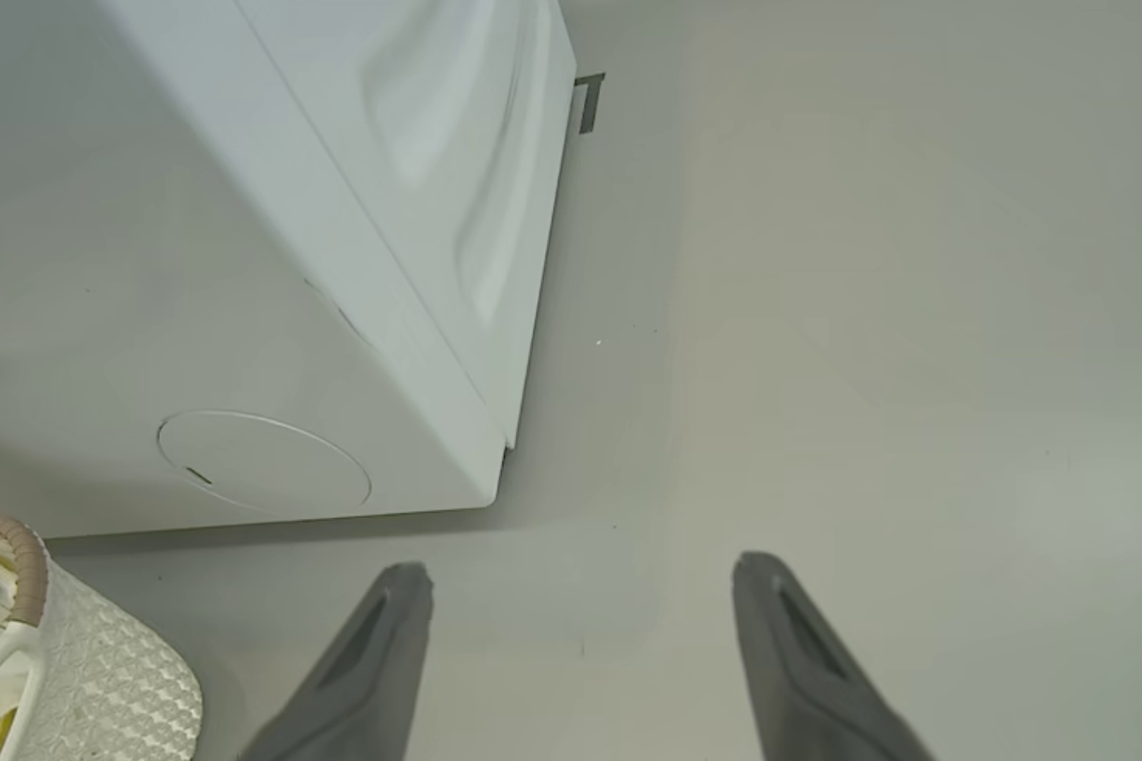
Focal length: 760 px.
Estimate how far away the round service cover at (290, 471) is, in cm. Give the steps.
True span ≈ 10.9 cm
Edges: (159, 436), (370, 493)
Span in the image = √((370 − 159)² + (493 − 436)²) = 219 px
Distance from the camera = focal length × true span / span in the image = 760 × 10.9 / 219 = 37.8 cm
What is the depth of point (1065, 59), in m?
0.52
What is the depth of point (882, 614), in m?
0.35
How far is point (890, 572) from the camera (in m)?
0.36
